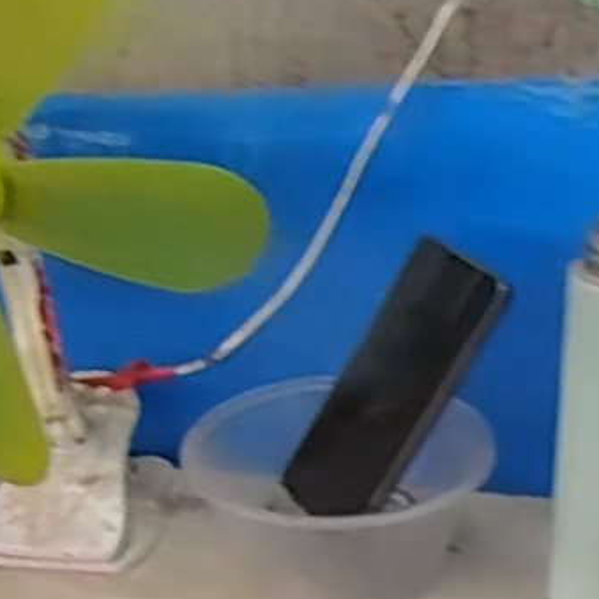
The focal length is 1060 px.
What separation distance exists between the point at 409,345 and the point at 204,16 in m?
0.211

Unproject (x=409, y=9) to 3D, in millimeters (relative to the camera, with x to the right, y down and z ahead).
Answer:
(56, -150, 581)

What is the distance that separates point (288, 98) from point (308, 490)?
21.9 cm

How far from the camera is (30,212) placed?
1.729 feet

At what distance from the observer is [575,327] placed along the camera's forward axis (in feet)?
1.599

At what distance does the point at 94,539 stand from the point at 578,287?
309 millimetres

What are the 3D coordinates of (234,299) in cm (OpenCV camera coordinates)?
(-4.1, 0.0, 66.2)

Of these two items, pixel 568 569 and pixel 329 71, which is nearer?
pixel 568 569

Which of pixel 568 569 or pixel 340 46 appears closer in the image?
pixel 568 569

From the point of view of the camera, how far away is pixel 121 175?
51.3 centimetres

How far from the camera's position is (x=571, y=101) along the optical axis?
57.4cm

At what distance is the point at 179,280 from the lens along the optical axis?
559 mm

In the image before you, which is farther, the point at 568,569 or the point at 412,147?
the point at 412,147

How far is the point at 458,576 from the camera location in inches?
23.14

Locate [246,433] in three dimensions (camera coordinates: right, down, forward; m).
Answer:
(-0.031, 0.079, 0.616)

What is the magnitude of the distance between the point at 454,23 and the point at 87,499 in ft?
1.098

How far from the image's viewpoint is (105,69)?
2.023ft

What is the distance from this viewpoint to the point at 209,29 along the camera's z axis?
1.951ft

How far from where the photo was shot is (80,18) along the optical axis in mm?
510

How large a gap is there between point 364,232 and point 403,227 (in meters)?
0.022

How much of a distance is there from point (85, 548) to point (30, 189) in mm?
218
